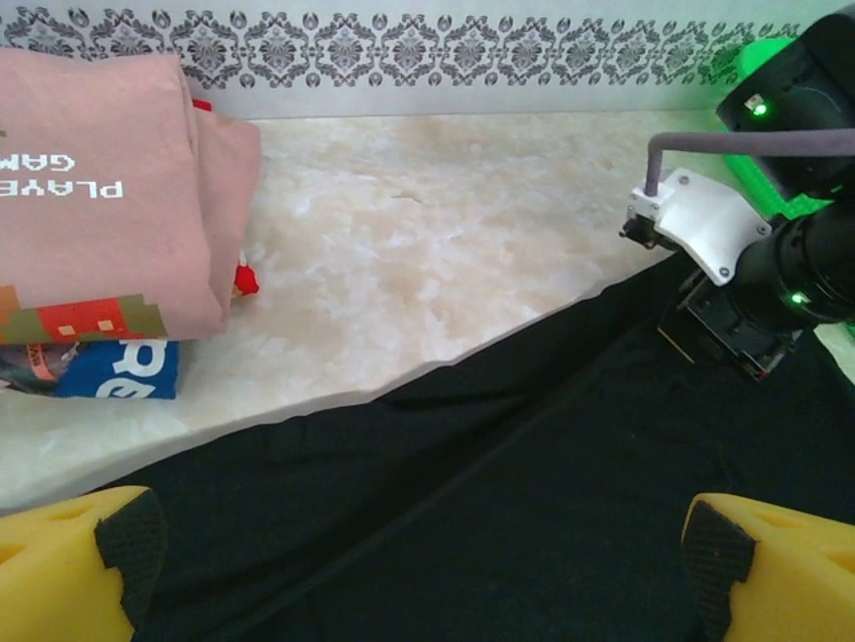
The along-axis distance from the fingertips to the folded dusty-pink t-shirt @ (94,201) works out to 0.247 m.
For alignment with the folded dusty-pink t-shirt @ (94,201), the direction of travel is left.
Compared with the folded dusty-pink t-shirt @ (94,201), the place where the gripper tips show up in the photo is lower.
